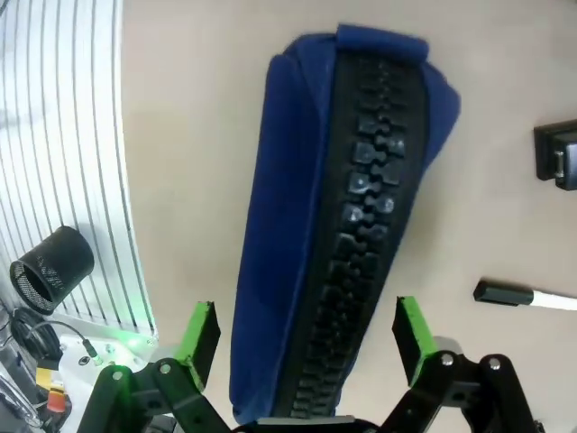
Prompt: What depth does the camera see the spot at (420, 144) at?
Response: 9.8cm

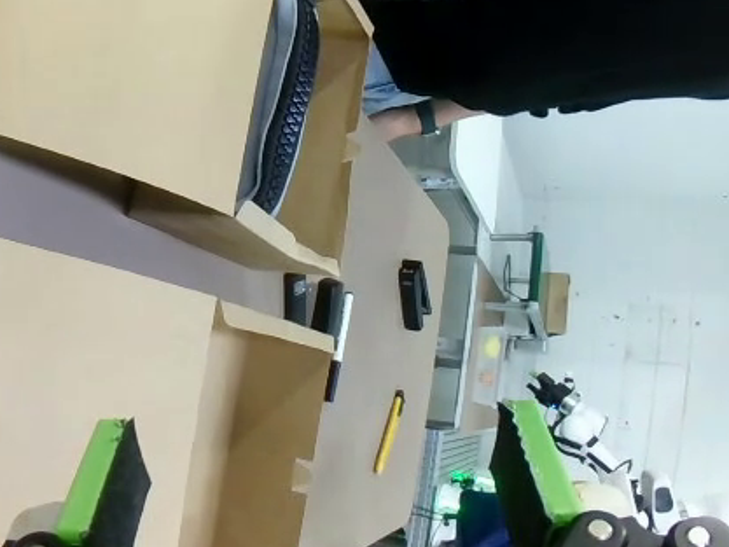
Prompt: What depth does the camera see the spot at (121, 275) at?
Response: 30.5cm

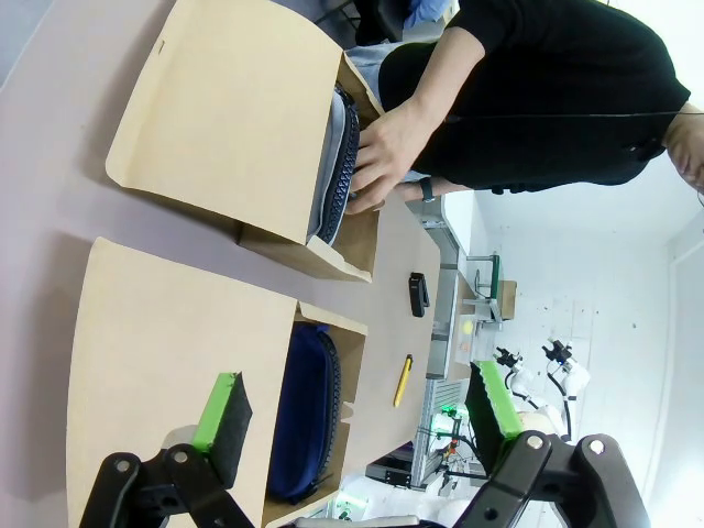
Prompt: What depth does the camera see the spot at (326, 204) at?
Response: 42.4cm

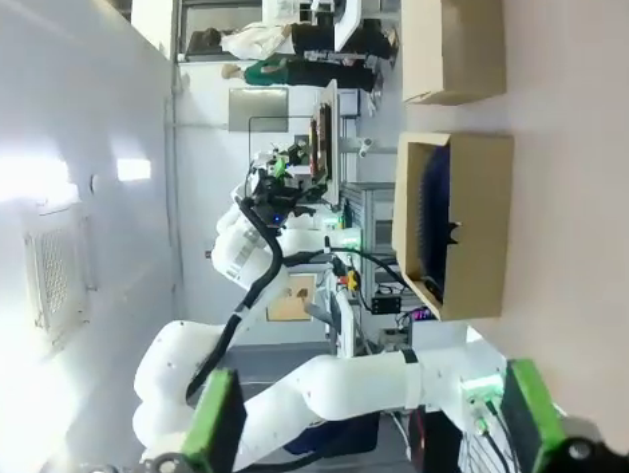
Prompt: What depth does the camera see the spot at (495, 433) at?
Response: 82.0cm

